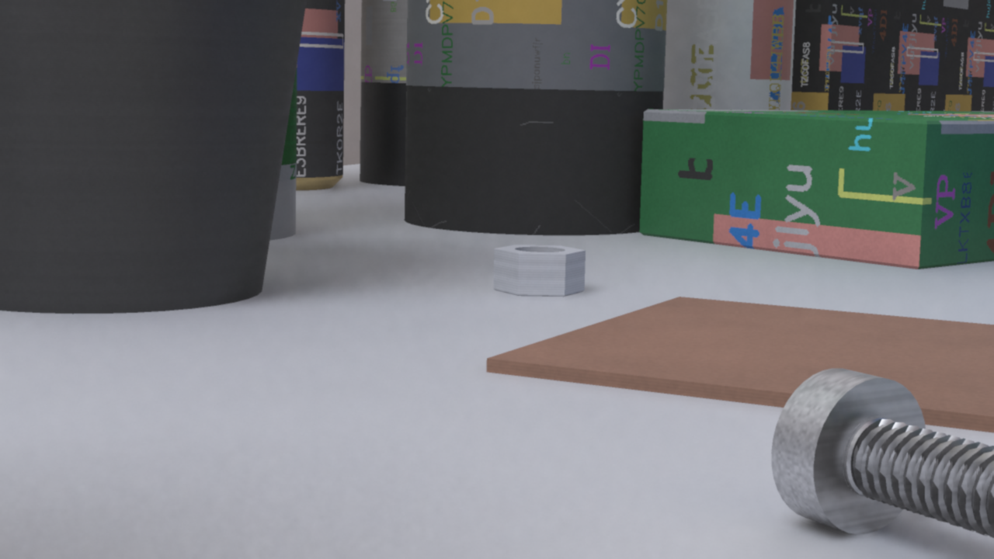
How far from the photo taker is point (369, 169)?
61.7 centimetres

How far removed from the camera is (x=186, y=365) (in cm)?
22.7

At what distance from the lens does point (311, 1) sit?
56.0 centimetres

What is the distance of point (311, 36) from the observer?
0.562 m

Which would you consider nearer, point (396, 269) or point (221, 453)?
point (221, 453)

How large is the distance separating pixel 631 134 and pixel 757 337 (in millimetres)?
191

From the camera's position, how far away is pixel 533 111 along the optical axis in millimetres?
423

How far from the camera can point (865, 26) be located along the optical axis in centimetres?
57.3

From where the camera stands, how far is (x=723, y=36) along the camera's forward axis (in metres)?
0.507

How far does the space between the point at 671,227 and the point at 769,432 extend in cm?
23.6

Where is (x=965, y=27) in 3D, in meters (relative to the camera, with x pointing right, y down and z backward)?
(0.197, -0.106, -0.654)

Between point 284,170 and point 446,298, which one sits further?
point 284,170

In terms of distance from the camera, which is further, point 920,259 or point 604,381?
point 920,259

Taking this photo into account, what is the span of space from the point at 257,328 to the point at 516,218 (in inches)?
6.84

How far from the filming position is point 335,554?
139 millimetres

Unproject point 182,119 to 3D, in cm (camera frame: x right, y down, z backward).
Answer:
(-5.5, -2.8, -27.0)

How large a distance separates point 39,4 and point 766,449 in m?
0.146
